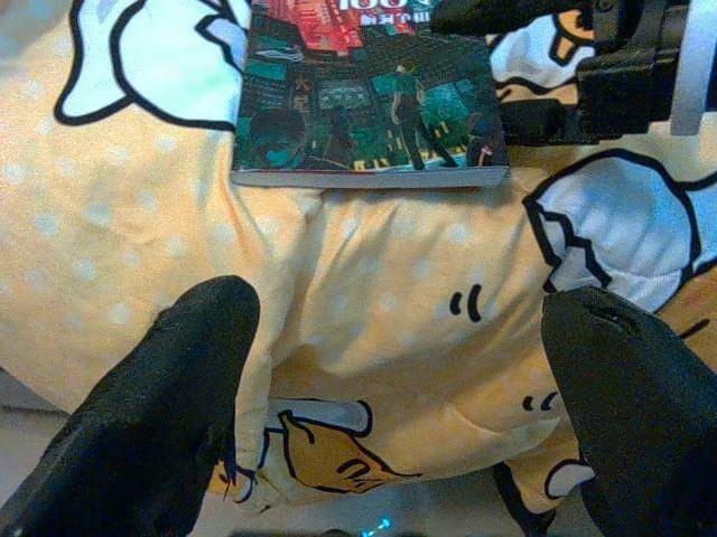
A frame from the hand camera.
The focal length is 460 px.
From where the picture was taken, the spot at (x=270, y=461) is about 453 mm away.
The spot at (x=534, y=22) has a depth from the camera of 296 mm.
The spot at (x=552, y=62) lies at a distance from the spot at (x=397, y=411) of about 290 mm.
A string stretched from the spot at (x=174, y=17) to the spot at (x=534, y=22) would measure 228 mm.
